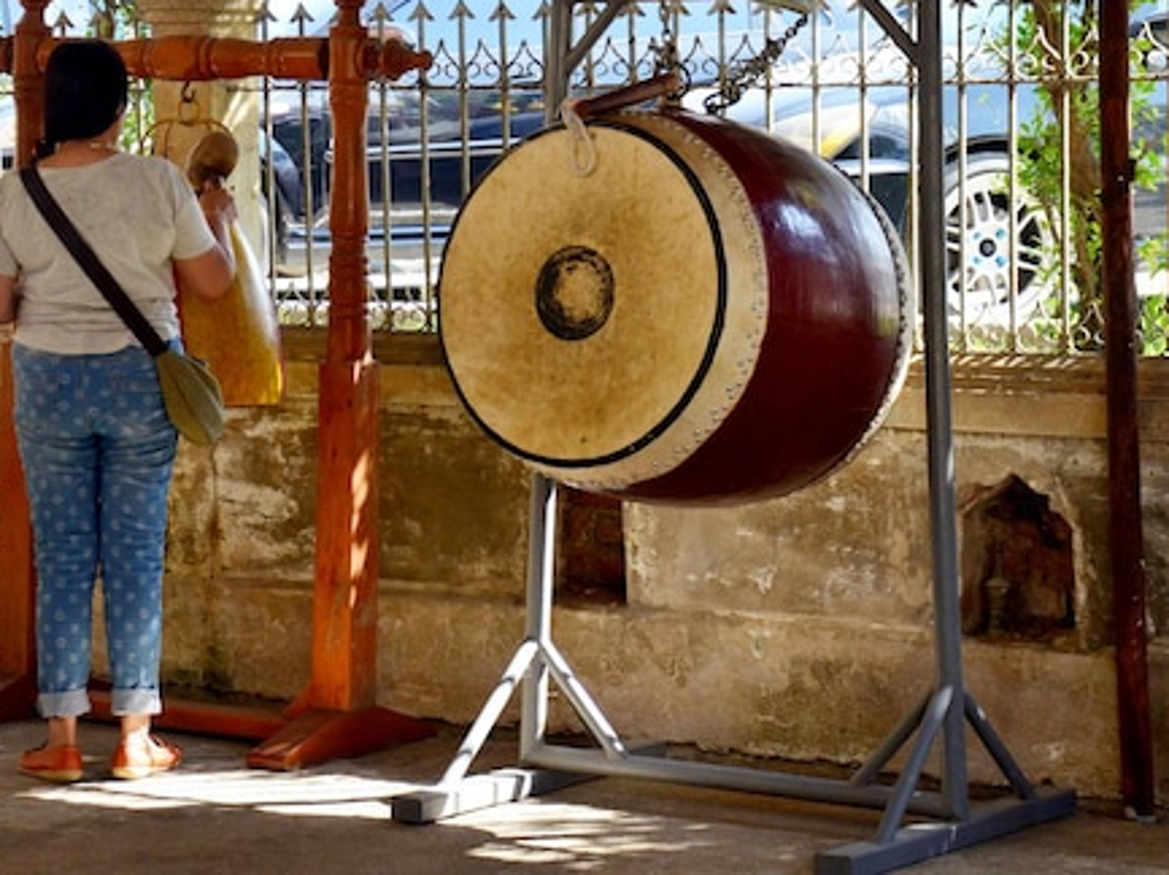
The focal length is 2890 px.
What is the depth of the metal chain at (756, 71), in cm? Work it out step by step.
Edge pixels: (705, 111), (808, 15)
True size ≈ 31.3 cm
Size in pixels = sqrt((808 - 705)^2 + (111 - 15)^2) = 141 px
Depth = focal length * true size / size in pixels = 2890 * 31.3 / 141 = 641.5 cm
